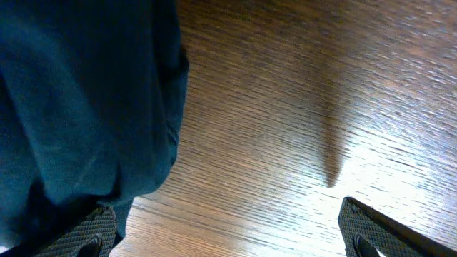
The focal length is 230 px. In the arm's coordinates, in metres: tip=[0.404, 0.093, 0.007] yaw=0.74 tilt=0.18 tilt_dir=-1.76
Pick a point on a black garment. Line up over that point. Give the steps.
Black garment: pixel (94, 66)
Spot straight below the gripper: (233, 179)
Error right in the picture: about -0.040 m
Error up in the picture: about 0.058 m
Picture right, in the arm's axes = (cos(yaw), sin(yaw)) = (cos(0.74), sin(0.74)) = (0.738, 0.674)
Picture up, in the arm's axes = (-sin(yaw), cos(yaw)) = (-0.674, 0.738)
Move = error right * picture right + error up * picture up = -0.040 * (0.738, 0.674) + 0.058 * (-0.674, 0.738) = (-0.069, 0.016) m
Target = tip + move = (0.404, 0.093) + (-0.069, 0.016) = (0.335, 0.109) m
Distance to move = sqrt((-0.069)^2 + 0.016^2) = 0.071 m
Lined up before the move (within 0.02 m)? 0.071 >= 0.02, so no
